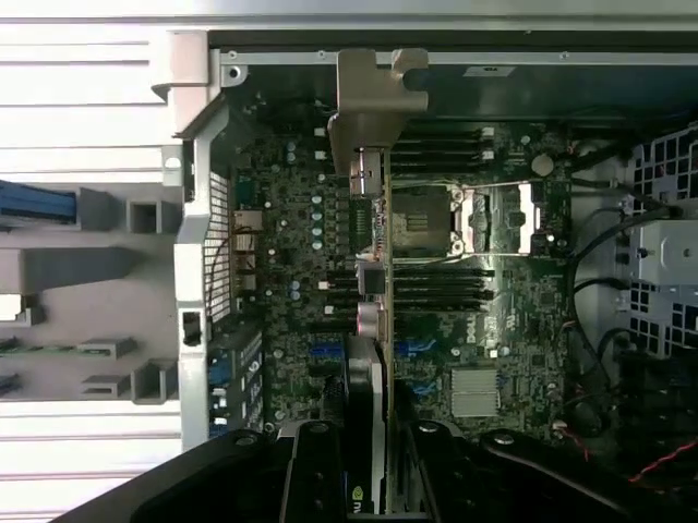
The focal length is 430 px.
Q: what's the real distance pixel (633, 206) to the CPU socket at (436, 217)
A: 18.9 centimetres
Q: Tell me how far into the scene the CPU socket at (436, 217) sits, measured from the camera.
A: 38.9 centimetres
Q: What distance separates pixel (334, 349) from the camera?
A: 39.6 centimetres
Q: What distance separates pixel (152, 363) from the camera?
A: 40.1 centimetres
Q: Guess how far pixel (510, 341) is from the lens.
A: 39.8 centimetres
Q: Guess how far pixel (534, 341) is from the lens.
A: 39.8 centimetres
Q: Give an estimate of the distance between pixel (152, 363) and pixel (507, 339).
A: 33.3 centimetres
